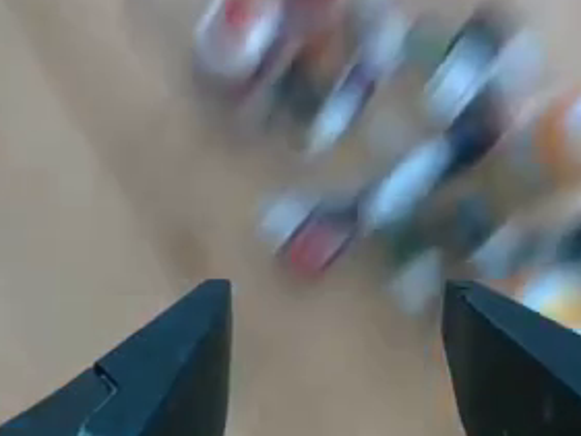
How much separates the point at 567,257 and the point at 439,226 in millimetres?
81

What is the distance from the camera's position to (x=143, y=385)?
2.79 inches

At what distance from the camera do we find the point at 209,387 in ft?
0.278

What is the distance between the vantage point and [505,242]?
355 millimetres

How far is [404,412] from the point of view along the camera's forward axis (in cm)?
33.8

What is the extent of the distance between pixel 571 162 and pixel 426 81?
0.393ft

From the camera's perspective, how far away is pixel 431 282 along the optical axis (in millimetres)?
349

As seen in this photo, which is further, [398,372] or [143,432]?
[398,372]

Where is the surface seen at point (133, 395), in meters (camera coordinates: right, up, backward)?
(-0.016, -0.018, -0.068)

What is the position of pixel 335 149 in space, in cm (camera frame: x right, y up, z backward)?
(2.4, 3.7, -36.0)

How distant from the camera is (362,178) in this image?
0.358 metres

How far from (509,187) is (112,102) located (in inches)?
8.54

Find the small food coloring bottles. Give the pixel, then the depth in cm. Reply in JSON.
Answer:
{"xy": [408, 182], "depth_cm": 35.9}

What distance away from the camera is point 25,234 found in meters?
0.343

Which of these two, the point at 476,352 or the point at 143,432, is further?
the point at 476,352

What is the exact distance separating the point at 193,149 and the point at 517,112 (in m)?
0.179

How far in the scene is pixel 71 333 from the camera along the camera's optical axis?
335 millimetres

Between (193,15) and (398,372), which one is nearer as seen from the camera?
(398,372)
